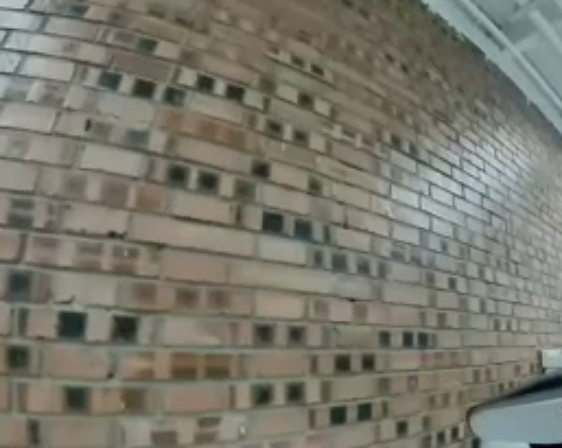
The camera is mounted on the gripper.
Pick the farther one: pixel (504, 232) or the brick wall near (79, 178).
pixel (504, 232)
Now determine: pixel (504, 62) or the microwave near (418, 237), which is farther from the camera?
No microwave visible
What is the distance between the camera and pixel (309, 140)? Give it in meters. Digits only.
0.824
